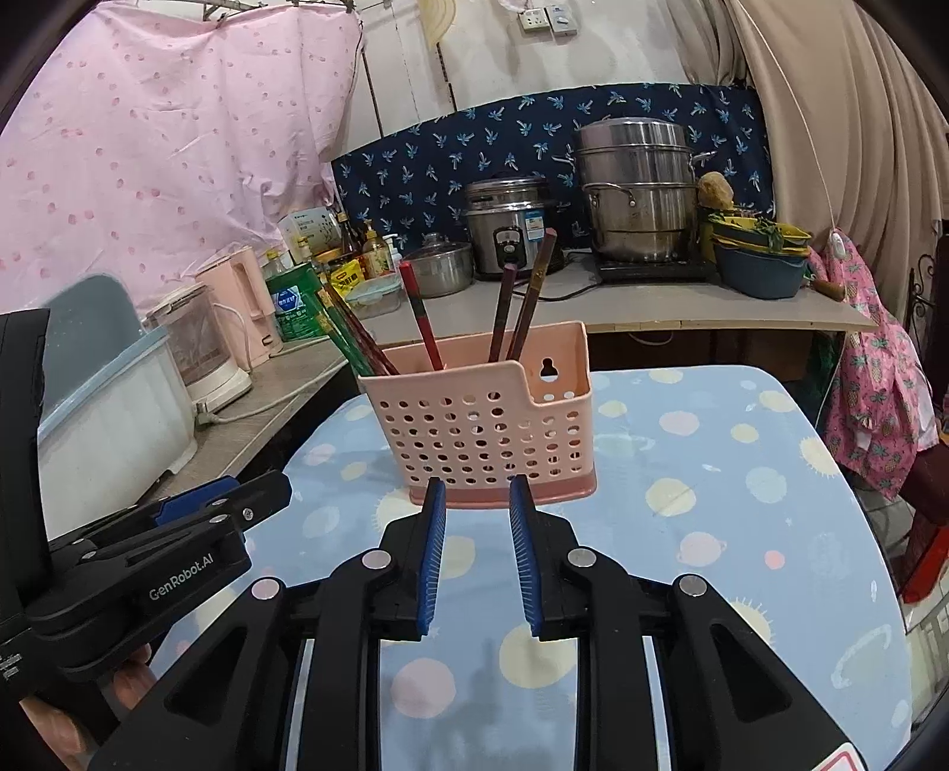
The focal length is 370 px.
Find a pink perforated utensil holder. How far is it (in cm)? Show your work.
Pixel: (473, 424)
Edge pixels: (386, 435), (591, 407)
Size in pixels = sqrt((591 - 386)^2 + (435 - 407)^2) = 207 px
Actual size ≈ 17.9 cm
Distance = focal length * actual size / size in pixels = 370 * 17.9 / 207 = 32.0 cm
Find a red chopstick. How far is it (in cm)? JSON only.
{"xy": [407, 271], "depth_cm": 21.3}
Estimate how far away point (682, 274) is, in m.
0.682
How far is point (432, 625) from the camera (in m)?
0.242
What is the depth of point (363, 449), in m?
0.465
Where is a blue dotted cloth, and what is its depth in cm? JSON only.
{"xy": [716, 477], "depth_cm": 29.2}
